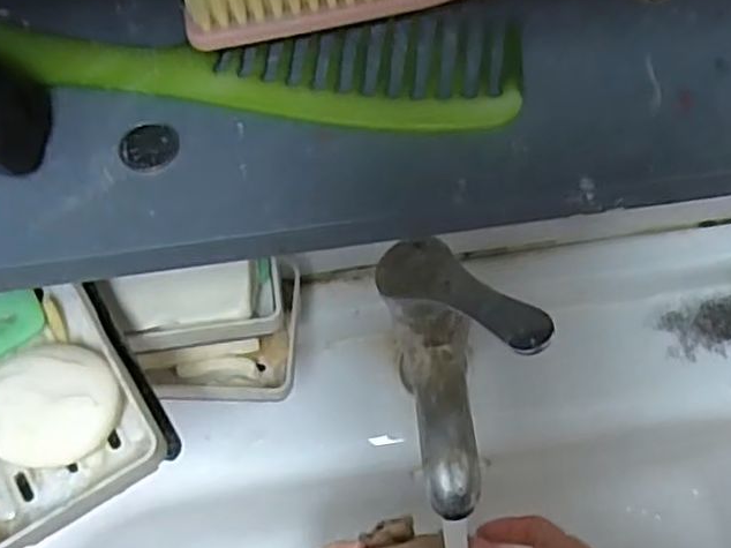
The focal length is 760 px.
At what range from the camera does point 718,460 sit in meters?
0.543

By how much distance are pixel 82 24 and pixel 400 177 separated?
0.427 feet

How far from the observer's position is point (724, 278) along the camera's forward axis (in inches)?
20.39

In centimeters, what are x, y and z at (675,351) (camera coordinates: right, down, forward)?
(22.1, 5.5, 52.3)

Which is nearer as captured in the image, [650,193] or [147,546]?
[650,193]

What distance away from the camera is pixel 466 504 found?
0.399 metres

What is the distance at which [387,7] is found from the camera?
0.256m

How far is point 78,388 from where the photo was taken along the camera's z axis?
33.1cm

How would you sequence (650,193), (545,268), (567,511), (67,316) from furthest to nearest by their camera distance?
(567,511) > (545,268) > (67,316) > (650,193)

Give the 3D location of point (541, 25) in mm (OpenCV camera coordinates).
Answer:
(61, -85, 258)

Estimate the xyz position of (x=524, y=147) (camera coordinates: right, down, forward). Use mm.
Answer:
(51, -41, 241)

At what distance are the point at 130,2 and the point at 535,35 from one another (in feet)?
0.475

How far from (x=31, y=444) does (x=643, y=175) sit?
26.8 cm

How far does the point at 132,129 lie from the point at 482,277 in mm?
317

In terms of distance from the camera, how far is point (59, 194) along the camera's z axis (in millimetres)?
250

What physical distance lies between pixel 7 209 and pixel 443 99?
14.1 centimetres

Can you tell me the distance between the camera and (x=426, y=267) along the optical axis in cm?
39.2

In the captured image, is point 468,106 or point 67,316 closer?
point 468,106

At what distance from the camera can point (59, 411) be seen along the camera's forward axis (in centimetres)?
33.3

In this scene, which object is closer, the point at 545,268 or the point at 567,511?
the point at 545,268

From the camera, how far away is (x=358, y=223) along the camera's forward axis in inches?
9.43

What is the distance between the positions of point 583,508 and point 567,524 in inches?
0.73

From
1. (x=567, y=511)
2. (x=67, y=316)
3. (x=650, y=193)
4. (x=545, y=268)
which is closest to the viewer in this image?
(x=650, y=193)
